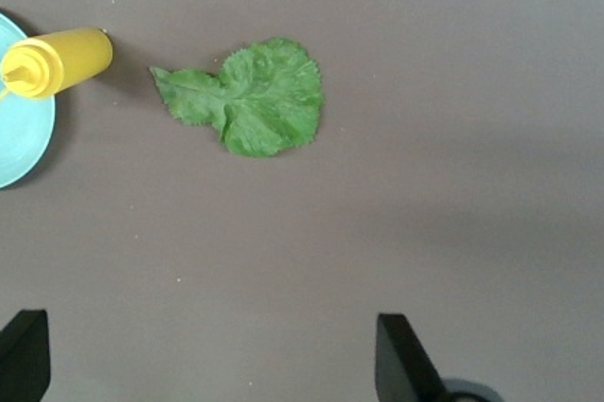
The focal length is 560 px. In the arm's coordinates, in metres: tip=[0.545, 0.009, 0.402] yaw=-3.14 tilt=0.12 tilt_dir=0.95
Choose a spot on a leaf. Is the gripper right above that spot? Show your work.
Leaf: at (261, 103)
Going straight down, the gripper lands at: (267, 100)
Gap right in the picture ≈ -0.006 m
Gap up in the picture ≈ -0.003 m
Picture right, in the arm's axes = (cos(yaw), sin(yaw)) = (cos(-3.14), sin(-3.14)) = (-1.000, -0.002)
Picture up, in the arm's axes = (-sin(yaw), cos(yaw)) = (0.002, -1.000)
Move = gap right × picture right + gap up × picture up = -0.006 × (-1.000, -0.002) + (-0.003) × (0.002, -1.000) = (0.006, 0.003) m
Goal = tip + move = (0.545, 0.009) + (0.006, 0.003) = (0.551, 0.012) m
Length of the move = √(0.006² + 0.003²) = 0.007 m
Lined up (within 0.02 m)? 0.007 < 0.02, so yes
